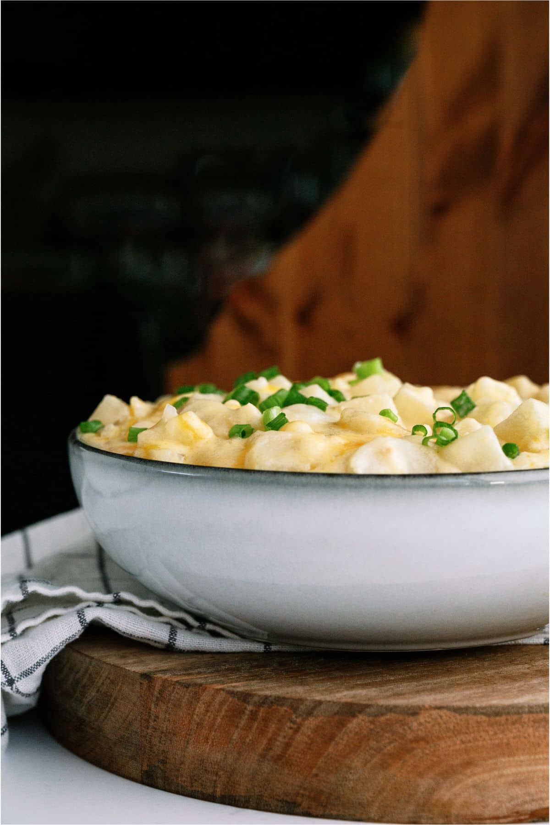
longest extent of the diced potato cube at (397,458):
3.0 cm
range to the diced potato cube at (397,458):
37.7 cm
